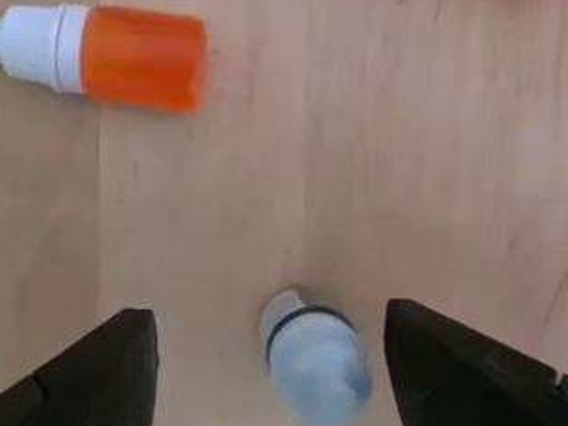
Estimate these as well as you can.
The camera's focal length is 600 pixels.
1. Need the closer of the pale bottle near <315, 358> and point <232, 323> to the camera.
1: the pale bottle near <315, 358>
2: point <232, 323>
1
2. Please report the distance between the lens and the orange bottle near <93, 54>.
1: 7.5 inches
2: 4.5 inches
2
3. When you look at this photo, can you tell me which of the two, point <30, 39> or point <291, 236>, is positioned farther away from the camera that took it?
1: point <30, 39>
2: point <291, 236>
2
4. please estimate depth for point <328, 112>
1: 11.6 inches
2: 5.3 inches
2
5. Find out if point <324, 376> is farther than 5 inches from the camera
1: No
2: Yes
1
